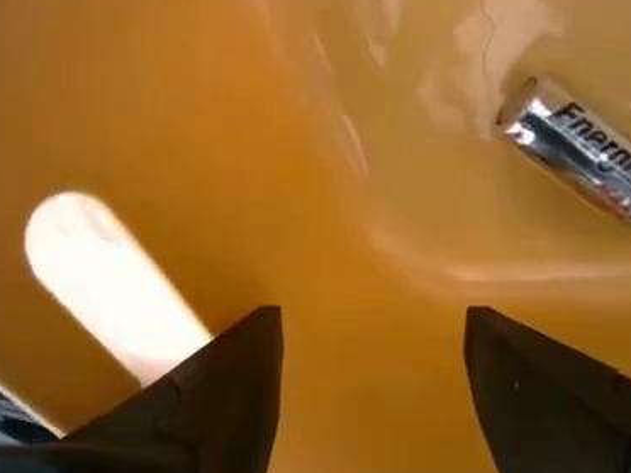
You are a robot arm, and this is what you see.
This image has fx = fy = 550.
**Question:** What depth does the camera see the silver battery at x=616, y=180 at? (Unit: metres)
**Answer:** 0.106 metres or so.

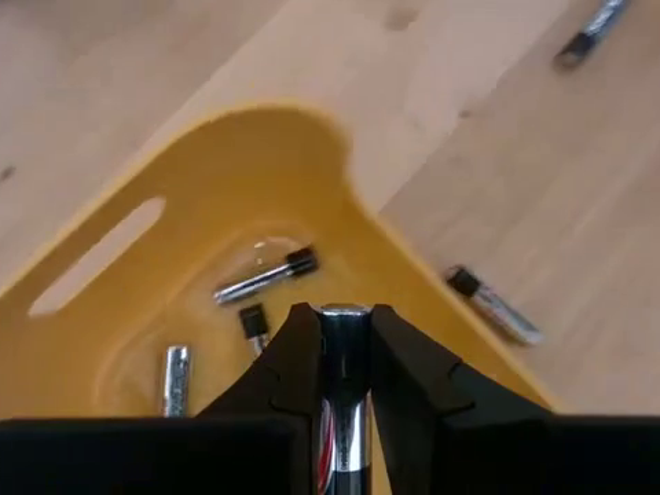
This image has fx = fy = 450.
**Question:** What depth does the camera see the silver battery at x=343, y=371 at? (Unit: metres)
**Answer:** 0.093 metres or so.

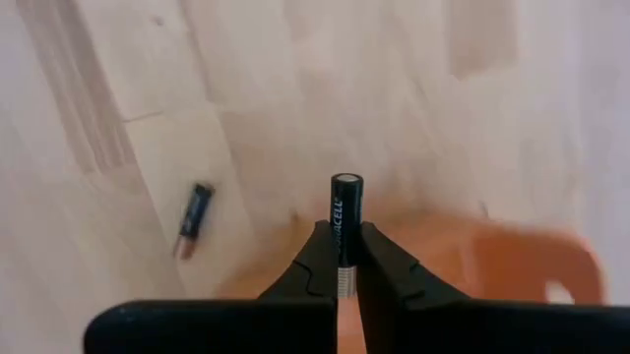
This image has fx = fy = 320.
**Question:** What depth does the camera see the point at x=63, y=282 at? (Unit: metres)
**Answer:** 0.163 metres or so.

